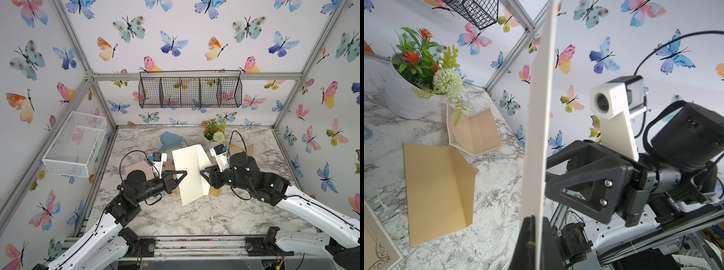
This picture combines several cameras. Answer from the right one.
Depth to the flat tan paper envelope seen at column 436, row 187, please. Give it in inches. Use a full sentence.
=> The flat tan paper envelope seen at column 436, row 187 appears at a camera distance of 13.7 inches.
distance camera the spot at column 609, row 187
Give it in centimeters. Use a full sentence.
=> From where the picture was taken, the spot at column 609, row 187 is about 14.0 centimeters away.
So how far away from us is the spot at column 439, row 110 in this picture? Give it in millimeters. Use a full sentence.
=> From where the picture was taken, the spot at column 439, row 110 is about 500 millimeters away.
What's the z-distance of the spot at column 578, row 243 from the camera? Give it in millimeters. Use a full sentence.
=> The z-distance from the camera to the spot at column 578, row 243 is 427 millimeters.
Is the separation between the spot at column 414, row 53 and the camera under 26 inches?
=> yes
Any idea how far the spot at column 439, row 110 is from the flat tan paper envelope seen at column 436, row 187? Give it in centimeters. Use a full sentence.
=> The direct distance between the spot at column 439, row 110 and the flat tan paper envelope seen at column 436, row 187 works out to 27.1 centimeters.
